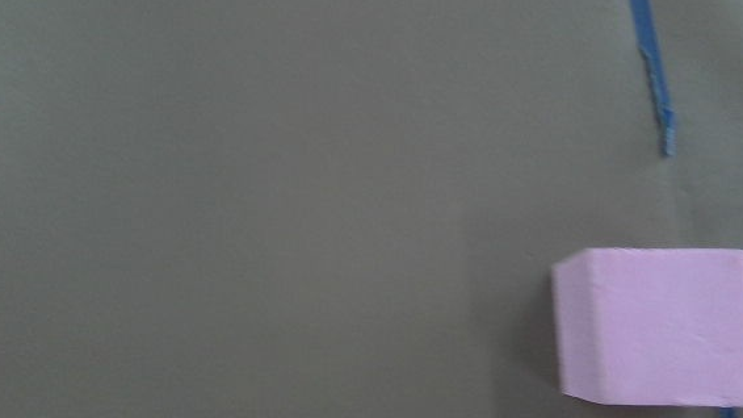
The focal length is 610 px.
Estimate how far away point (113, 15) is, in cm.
33.4
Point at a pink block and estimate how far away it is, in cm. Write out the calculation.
Pixel: (658, 325)
Opposite edges: (660, 249), (660, 405)
Span in pixels = 405 − 249 = 156 px
Physical span ≈ 6.3 cm
Distance from the camera = focal length × physical span ÷ span in pixels = 610 × 6.3 ÷ 156 = 24.6 cm
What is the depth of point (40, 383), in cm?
30.1
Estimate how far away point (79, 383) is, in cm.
30.1
